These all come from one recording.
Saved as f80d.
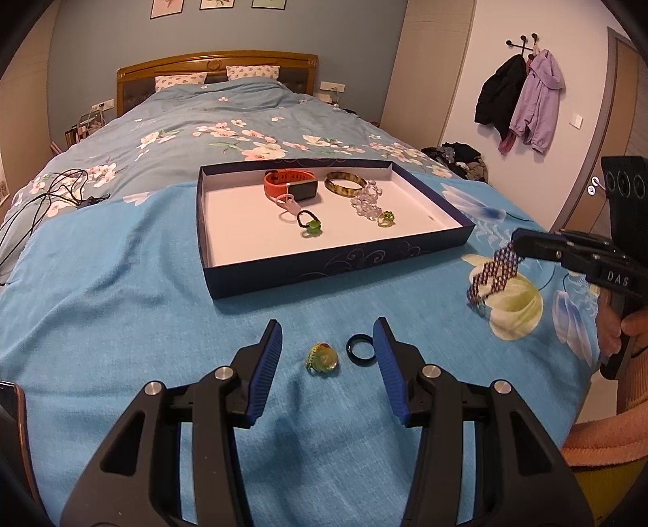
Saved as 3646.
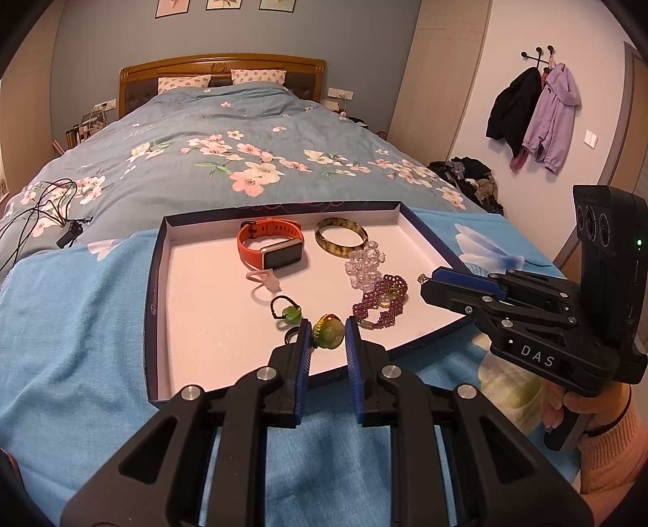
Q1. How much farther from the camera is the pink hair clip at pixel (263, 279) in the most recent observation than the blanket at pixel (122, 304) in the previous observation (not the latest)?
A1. 69 millimeters

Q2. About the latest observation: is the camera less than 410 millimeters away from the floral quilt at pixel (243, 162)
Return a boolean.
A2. false

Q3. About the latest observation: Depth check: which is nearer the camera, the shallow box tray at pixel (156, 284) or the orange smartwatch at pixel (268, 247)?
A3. the shallow box tray

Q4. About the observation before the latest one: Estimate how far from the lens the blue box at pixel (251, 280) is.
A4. 172 millimeters

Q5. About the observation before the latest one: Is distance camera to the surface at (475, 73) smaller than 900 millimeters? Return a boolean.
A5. false

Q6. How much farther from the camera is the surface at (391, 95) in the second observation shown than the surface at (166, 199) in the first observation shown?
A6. 1871 millimeters

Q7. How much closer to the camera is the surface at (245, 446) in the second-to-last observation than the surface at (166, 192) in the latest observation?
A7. 282 millimeters

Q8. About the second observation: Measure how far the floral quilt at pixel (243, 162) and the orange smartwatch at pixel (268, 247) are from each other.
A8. 395 millimeters

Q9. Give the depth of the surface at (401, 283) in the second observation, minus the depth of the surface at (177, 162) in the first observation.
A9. -193 millimeters

